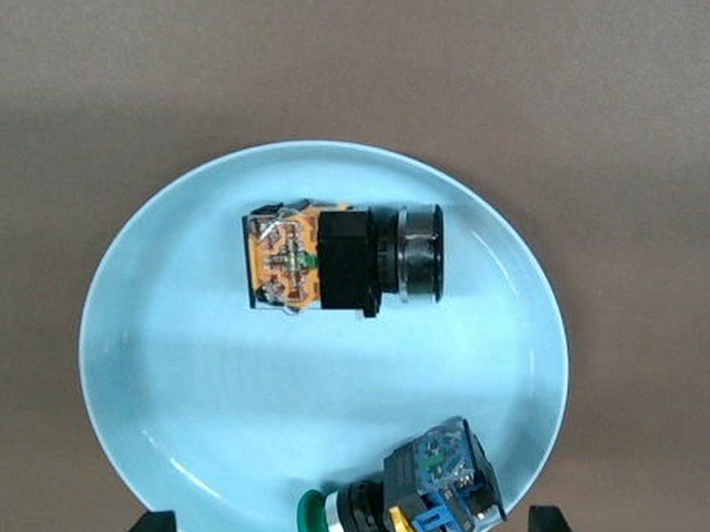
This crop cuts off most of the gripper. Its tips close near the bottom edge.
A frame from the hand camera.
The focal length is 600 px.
<question>How far from the tips of my gripper is the pale blue plate at pixel (190, 380) (meters)?</question>
<answer>Right now, the pale blue plate at pixel (190, 380) is 0.111 meters from the gripper tips.</answer>
<question>Please estimate the fingertips' distance from the green-capped switch at pixel (397, 512). Give it in meters.</question>
<answer>The gap from the gripper tips to the green-capped switch at pixel (397, 512) is around 0.062 meters.</answer>
<question>how far in front of the tool tip is the orange switch at pixel (336, 261), along the approach
Give it in meters.</question>
<answer>Depth-wise, along the approach, the orange switch at pixel (336, 261) lies in front of the fingers by 0.042 meters.</answer>
<question>How far left/right must the TCP travel to sit in line with the orange switch at pixel (336, 261) (meters)?</question>
<answer>With respect to the gripper tips, the lateral displacement of the orange switch at pixel (336, 261) is 0.009 meters left.</answer>
